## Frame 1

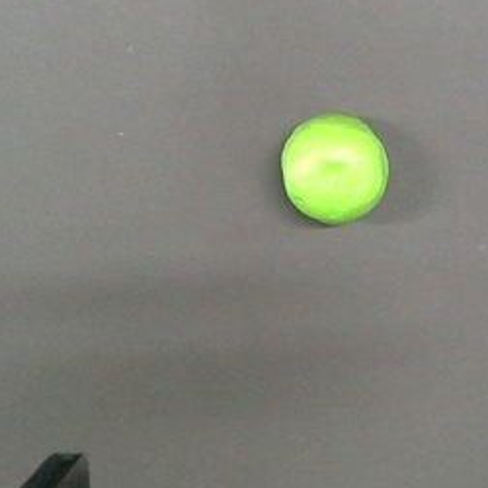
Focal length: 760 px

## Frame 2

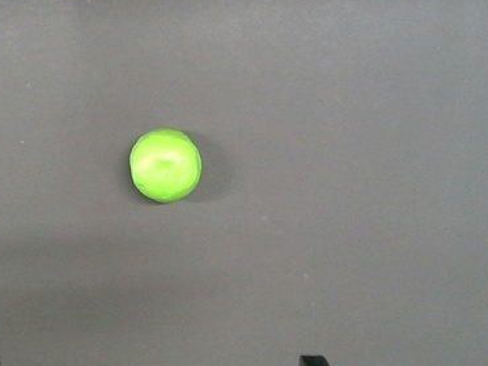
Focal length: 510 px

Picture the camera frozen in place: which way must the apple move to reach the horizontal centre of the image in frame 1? left
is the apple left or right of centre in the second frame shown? left
